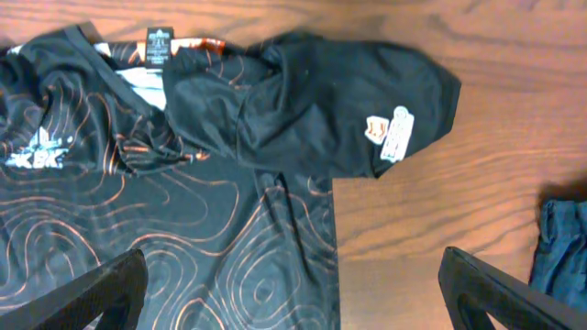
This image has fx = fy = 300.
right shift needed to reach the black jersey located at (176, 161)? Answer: No.
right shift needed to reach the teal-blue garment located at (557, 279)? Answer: Yes.
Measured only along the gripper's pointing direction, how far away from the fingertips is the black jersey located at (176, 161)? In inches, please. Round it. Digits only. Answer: 10
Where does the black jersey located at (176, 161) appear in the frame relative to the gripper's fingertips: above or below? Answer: Above.
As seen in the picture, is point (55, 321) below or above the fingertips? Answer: Below.
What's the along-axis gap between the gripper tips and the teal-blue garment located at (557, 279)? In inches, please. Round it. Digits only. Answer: 7
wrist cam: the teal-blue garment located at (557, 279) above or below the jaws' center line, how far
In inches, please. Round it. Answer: down: 7
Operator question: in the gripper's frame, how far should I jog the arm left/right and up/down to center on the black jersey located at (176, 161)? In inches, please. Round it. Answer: left: 5 / down: 3
